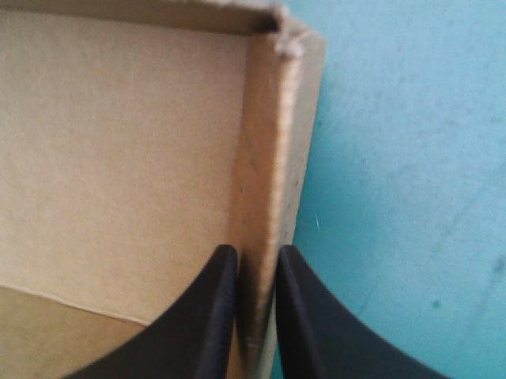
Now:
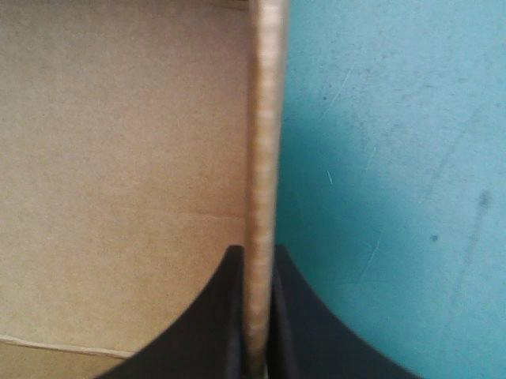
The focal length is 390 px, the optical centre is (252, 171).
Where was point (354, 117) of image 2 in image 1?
[356, 151]
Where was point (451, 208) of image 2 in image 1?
[459, 272]
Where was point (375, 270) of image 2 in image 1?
hidden
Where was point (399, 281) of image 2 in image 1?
hidden
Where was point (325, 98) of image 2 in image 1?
[320, 124]
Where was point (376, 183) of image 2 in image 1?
[375, 234]
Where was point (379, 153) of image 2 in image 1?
[382, 198]
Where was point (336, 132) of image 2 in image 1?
[332, 167]
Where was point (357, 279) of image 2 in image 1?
hidden
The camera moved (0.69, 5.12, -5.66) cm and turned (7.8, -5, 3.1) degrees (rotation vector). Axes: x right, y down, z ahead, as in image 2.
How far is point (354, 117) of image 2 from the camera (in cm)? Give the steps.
Same point in image 1: (356, 151)
Lens distortion: small
With the camera's turn undone = (356, 151) rotated by (-7.8, 5, -3.1) degrees = (394, 198)
Shift in y = 198 − 117 = 81 px
Pixels from centre = 198 − 171 = 27 px
Depth = (focal length × move down − pixels from centre × move ahead) / shift = (390 × 5.12 − 27 × (-5.66)) / 81 = (1996.8 − (-152.82)) / 81 = 2149.62 / 81 = 26.5 cm
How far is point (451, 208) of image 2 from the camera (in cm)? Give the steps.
Same point in image 1: (459, 272)
Lens distortion: small
With the camera's turn undone = (459, 272) rotated by (-7.8, 5, -3.1) degrees = (523, 325)
Shift in y = 325 − 208 = 117 px
Pixels from centre = 325 − 171 = 154 px
Depth = (focal length × move down − pixels from centre × move ahead) / shift = (390 × 5.12 − 154 × (-5.66)) / 117 = (1996.8 − (-871.64)) / 117 = 2868.44 / 117 = 24.5 cm
